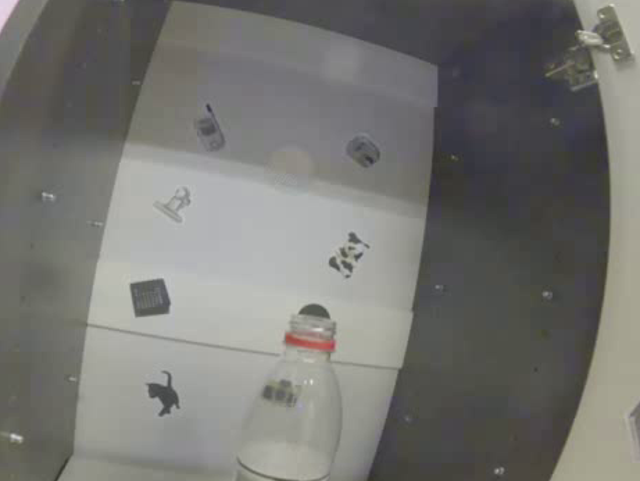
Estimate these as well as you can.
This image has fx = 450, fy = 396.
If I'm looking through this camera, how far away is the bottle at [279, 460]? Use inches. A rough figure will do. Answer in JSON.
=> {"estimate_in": 9}
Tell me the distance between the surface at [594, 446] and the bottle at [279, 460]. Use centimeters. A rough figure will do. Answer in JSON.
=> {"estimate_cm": 20}
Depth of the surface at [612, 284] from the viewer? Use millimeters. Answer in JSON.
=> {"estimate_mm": 251}
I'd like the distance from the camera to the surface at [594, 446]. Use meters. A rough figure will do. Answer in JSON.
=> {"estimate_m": 0.21}
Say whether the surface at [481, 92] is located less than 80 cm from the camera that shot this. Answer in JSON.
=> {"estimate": true}
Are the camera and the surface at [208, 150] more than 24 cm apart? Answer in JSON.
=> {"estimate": true}
